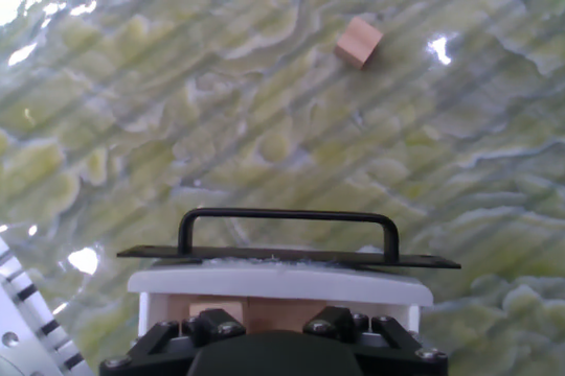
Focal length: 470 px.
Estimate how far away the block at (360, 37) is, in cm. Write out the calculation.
Physical size: about 3.8 cm
Opposite edges: (345, 61), (369, 25)
Size in the image = sqrt((369 - 345)^2 + (61 - 25)^2) = 43 px
Depth = focal length * physical size / size in the image = 470 * 3.8 / 43 = 41.5 cm
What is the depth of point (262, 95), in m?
0.444
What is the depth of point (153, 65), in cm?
44.7
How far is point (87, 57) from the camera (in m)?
0.449
